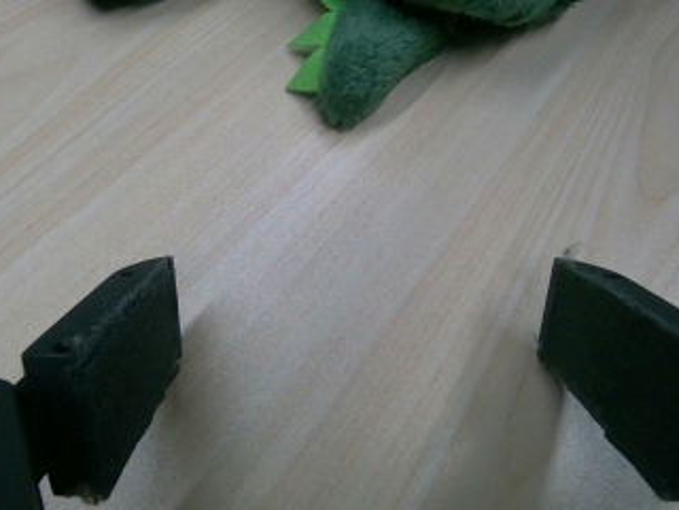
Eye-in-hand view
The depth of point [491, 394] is 4.0 inches.
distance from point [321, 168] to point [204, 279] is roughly 1.7 inches
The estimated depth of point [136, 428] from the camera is 2.7 inches.
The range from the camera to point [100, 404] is 2.3 inches.
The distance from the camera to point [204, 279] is 4.4 inches.
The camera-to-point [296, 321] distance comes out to 4.2 inches.
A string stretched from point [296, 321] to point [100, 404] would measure 2.1 inches.
